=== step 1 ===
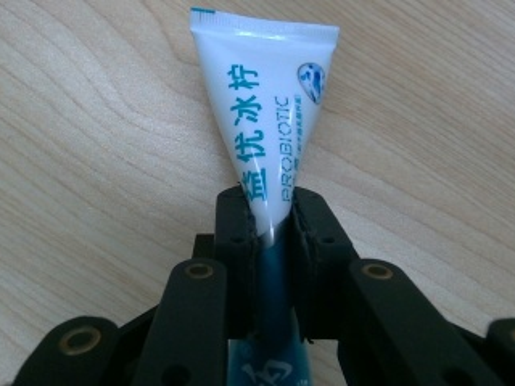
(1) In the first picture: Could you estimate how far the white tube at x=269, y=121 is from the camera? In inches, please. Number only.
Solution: 3.3
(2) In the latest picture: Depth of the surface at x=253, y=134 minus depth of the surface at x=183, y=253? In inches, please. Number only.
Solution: -1.3
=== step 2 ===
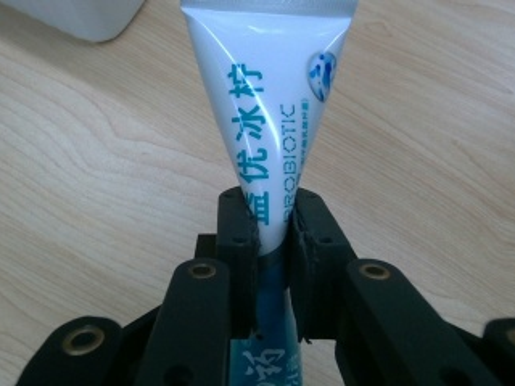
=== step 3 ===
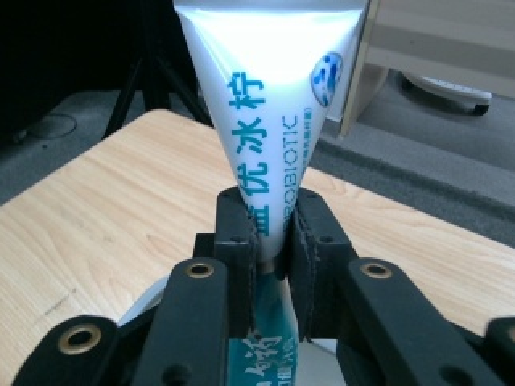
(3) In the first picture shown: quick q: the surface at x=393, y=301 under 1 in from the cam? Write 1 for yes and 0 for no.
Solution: 0
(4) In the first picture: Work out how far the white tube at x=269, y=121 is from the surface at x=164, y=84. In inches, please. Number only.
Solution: 2.3
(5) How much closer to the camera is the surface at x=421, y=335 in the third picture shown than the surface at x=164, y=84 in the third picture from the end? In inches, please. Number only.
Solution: 2.7
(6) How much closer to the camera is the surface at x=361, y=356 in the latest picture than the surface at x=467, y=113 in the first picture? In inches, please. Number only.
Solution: 2.6
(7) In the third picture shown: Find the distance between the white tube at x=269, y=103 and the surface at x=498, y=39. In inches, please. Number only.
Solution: 49.3
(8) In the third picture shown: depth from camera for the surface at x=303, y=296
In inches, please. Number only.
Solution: 3.2
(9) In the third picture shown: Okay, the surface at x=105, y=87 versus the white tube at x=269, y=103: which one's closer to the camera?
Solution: white tube at x=269, y=103
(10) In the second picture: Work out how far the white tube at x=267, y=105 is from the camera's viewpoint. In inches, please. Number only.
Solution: 3.0
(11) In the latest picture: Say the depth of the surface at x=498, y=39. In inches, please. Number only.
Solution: 40.8
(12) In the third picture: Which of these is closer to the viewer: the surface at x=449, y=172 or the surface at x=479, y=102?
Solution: surface at x=449, y=172
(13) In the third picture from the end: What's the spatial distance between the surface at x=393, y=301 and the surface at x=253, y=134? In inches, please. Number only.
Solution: 1.8
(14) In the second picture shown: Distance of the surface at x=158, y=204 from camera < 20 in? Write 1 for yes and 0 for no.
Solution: 1
